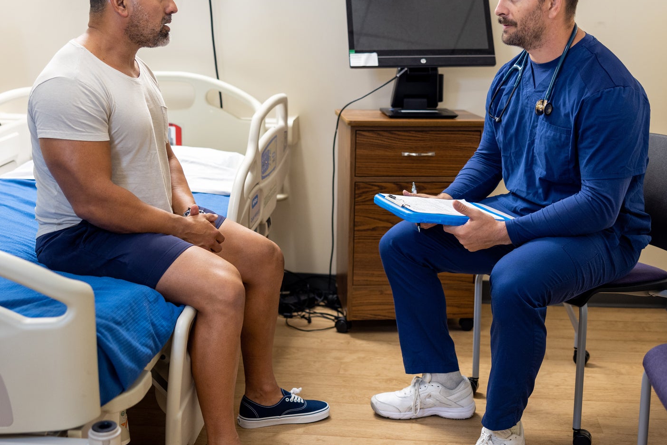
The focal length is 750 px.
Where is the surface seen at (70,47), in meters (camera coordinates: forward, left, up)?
(1.81, 0.64, 0.43)

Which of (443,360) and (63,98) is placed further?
(443,360)

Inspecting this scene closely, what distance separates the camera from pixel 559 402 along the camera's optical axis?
2324 millimetres

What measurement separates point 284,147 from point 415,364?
3.99 ft

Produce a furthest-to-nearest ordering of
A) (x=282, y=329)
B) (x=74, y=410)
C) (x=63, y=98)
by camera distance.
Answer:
1. (x=282, y=329)
2. (x=63, y=98)
3. (x=74, y=410)

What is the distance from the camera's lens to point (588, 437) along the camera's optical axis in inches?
80.2

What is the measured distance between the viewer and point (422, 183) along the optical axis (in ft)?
9.01

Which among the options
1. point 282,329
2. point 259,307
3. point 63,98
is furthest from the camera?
point 282,329

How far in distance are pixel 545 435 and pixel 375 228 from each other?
97 centimetres

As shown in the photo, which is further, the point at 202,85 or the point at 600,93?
the point at 202,85

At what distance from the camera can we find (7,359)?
4.42 ft

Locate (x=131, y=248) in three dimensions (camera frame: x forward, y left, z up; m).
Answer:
(1.78, 0.48, -0.06)

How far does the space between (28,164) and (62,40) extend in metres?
0.62

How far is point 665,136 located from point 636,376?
827 mm

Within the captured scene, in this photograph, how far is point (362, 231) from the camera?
278 centimetres

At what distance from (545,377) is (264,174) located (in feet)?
3.98

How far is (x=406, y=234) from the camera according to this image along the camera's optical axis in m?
2.14

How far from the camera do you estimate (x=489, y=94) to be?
2211mm

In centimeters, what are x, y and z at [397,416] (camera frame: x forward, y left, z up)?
(221, -19, -56)

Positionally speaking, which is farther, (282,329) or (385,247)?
(282,329)

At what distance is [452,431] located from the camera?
2.15 meters

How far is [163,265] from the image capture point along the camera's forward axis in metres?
1.77

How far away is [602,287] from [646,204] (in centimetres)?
43
